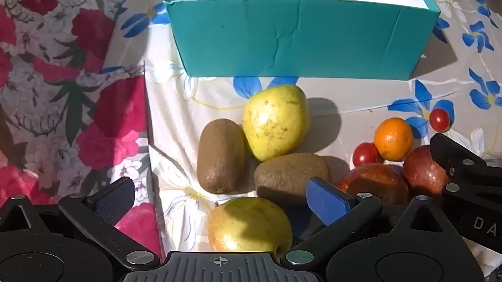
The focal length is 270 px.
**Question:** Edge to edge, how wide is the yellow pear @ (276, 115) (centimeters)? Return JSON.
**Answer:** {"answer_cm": 5.9}

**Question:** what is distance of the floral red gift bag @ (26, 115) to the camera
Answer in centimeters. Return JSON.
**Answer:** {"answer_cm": 24.7}

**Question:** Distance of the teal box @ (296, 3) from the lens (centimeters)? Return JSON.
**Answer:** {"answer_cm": 22.2}

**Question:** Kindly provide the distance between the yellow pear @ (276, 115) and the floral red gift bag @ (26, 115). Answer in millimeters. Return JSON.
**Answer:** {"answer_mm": 262}

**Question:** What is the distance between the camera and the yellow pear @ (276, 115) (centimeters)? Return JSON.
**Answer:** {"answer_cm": 22.0}

